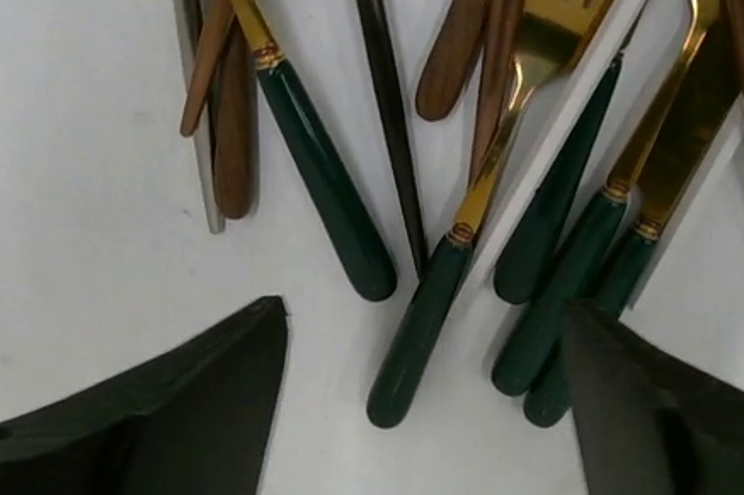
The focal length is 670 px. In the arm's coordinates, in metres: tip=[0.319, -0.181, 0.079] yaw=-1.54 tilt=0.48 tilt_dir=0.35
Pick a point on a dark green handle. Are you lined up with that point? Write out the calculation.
Dark green handle: at (479, 194)
Going straight down, the gripper lands at: (457, 214)
Offset right in the picture ≈ 0.007 m
Offset up in the picture ≈ 0.006 m
Picture right, in the arm's axes = (cos(yaw), sin(yaw)) = (cos(-1.54), sin(-1.54)) = (0.031, -1.000)
Picture up, in the arm's axes = (-sin(yaw), cos(yaw)) = (1.000, 0.031)
Move = offset right · picture right + offset up · picture up = 0.007 · (0.031, -1.000) + 0.006 · (1.000, 0.031) = (0.006, -0.007) m
New position = tip + move = (0.319, -0.181) + (0.006, -0.007) = (0.325, -0.188) m
Distance to move = √(0.006² + (-0.007)²) = 0.009 m
Lined up (within 0.02 m)? 0.009 < 0.02, so yes
